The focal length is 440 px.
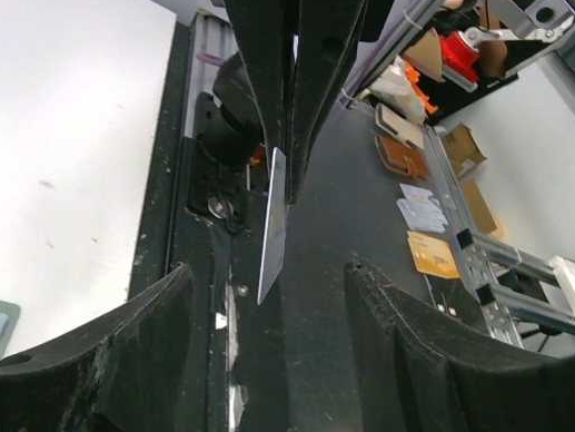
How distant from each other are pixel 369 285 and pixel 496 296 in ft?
2.183

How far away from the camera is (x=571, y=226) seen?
211.4 cm

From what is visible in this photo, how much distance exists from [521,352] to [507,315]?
0.715m

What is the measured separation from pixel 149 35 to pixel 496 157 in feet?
7.993

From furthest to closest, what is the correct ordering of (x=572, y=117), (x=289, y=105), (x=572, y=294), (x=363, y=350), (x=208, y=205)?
1. (x=572, y=117)
2. (x=572, y=294)
3. (x=208, y=205)
4. (x=289, y=105)
5. (x=363, y=350)

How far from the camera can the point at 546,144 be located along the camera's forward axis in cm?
231.9

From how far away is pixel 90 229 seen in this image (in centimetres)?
38.7

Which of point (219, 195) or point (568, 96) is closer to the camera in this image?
point (219, 195)

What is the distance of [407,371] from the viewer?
75mm

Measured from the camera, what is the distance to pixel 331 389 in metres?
0.439

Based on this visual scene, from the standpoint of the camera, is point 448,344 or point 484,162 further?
point 484,162

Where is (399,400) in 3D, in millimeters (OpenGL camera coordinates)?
(21, -34, -80)

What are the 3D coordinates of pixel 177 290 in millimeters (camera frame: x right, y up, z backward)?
(-31, -21, -124)

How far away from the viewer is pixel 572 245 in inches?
82.34

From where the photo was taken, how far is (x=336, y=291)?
523mm

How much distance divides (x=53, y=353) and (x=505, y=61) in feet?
5.145

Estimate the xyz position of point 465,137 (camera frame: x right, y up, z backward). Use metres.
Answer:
(1.113, 0.490, -2.709)

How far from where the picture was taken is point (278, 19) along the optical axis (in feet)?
0.452

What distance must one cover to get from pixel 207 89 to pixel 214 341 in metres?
0.357

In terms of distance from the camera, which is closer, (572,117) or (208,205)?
(208,205)

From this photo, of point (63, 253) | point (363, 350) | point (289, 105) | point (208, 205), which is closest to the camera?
point (363, 350)

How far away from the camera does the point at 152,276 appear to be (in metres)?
0.400

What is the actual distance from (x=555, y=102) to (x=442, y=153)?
72.34 inches
